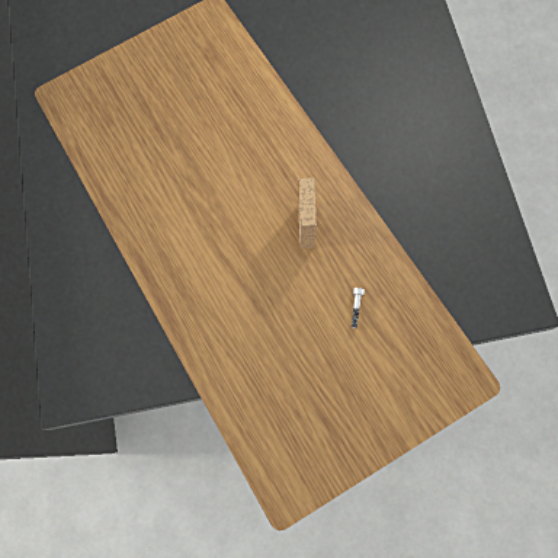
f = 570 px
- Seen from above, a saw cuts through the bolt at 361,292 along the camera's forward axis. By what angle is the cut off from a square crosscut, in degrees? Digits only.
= 81
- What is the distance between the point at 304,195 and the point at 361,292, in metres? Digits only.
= 0.138
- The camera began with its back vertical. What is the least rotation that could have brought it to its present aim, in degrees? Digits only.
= 74
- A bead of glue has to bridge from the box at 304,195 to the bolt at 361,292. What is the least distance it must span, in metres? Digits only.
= 0.073
